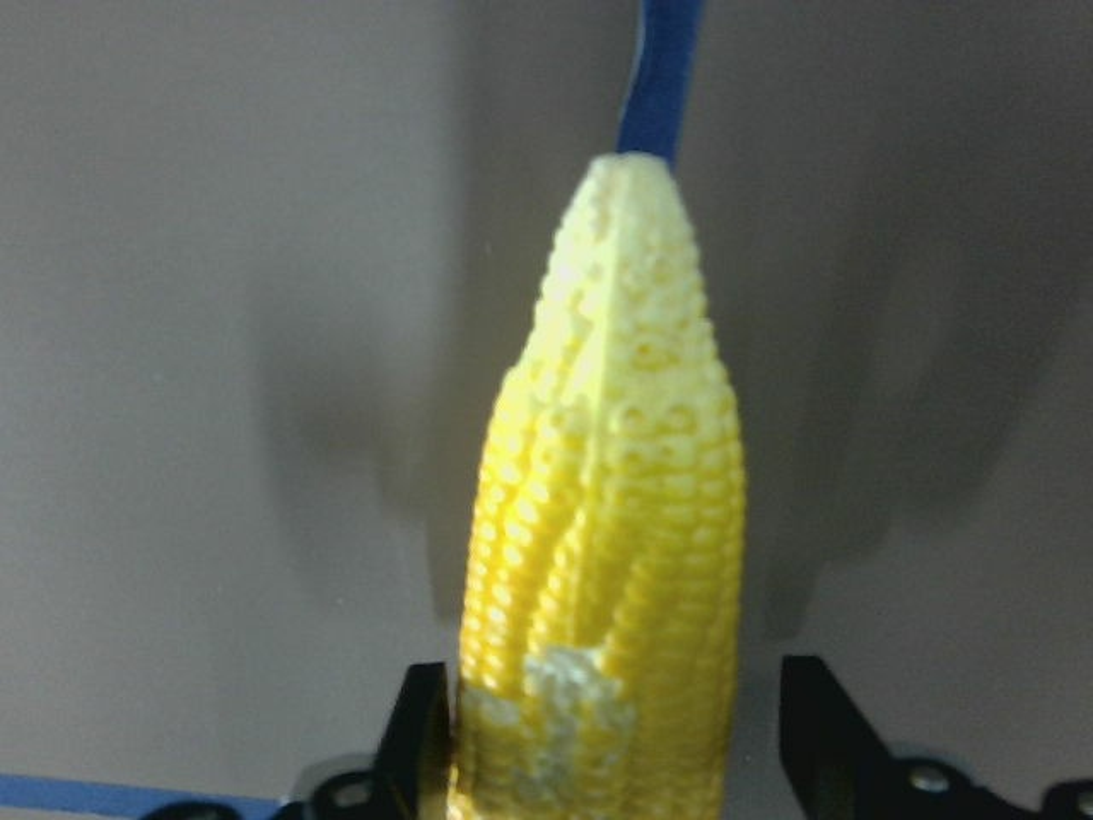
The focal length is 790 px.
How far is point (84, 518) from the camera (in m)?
0.159
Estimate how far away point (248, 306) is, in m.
0.144
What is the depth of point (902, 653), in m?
0.171
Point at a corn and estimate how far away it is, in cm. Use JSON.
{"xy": [598, 639], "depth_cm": 11.6}
